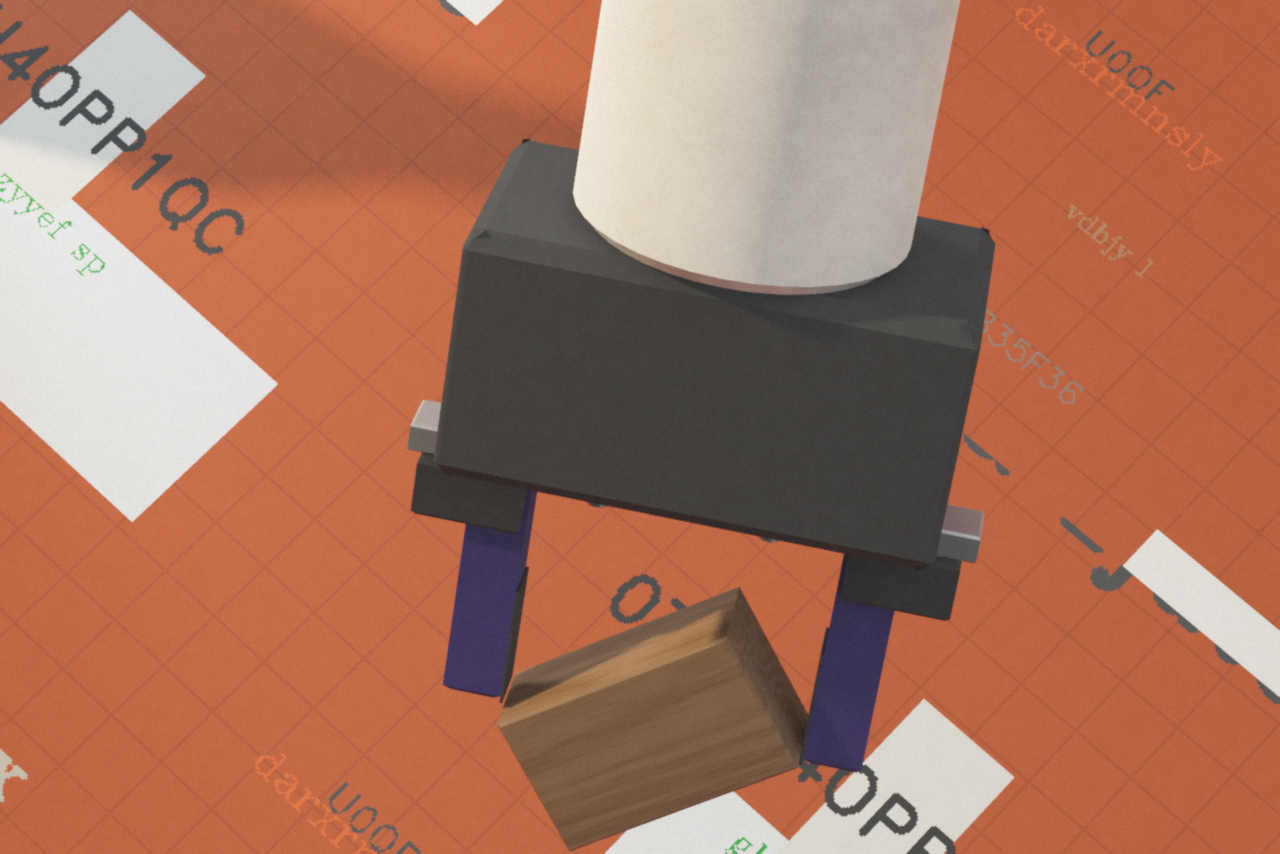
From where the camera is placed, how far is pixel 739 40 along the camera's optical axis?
0.614m

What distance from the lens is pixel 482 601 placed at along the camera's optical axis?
2.295 feet

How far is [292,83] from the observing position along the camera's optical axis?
100.5 cm

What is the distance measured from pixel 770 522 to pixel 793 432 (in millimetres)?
20

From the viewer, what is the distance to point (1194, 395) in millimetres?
963

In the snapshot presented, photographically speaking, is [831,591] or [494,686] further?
[831,591]

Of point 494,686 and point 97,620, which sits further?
point 97,620

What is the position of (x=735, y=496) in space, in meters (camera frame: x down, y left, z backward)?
(0.013, -0.018, -0.657)

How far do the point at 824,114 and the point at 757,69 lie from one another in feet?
0.049

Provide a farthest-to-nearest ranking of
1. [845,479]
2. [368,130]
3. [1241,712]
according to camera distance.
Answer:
[368,130] > [1241,712] > [845,479]

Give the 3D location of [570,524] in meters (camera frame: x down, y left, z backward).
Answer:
(0.027, 0.019, -0.952)

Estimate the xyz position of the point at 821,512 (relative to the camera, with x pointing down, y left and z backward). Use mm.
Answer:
(16, -34, -656)

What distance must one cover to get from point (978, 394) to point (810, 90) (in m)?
0.357

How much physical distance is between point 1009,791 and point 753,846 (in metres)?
0.070

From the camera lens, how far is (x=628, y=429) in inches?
25.77

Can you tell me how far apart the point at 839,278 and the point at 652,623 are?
0.107 metres

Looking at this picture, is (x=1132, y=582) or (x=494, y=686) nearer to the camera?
(x=494, y=686)

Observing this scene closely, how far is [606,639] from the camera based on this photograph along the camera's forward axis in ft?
2.354

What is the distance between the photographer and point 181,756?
928 millimetres

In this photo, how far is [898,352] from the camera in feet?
2.099

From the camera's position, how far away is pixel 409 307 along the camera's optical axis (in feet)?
3.206

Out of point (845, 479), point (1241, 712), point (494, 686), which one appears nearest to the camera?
point (845, 479)

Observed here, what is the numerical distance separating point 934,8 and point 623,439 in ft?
0.332
